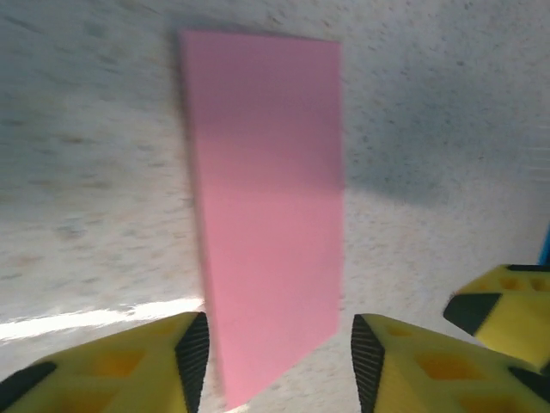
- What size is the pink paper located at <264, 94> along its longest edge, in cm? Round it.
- around 20 centimetres
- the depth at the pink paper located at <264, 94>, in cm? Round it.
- around 16 centimetres
